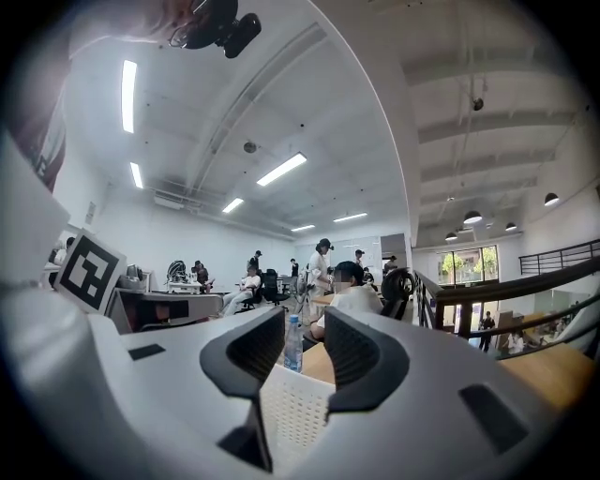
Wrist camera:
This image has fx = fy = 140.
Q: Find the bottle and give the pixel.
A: x=293, y=342
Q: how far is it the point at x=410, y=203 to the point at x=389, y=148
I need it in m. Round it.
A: ~1.5 m
